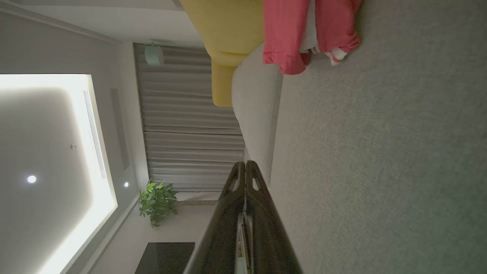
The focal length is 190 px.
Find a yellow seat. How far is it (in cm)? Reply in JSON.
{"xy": [227, 20], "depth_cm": 62.7}
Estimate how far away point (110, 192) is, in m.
3.06
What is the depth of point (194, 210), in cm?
366.3
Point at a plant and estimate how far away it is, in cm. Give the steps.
Location: (156, 198)
Opposite edges: (158, 185), (158, 226)
Apparent size = 226 − 185 = 41 px
True size ≈ 72.1 cm
Distance = focal length × true size / apparent size = 190 × 72.1 / 41 = 334.1 cm
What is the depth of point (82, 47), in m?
2.33
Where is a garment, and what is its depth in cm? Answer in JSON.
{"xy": [284, 11], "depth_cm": 19.6}
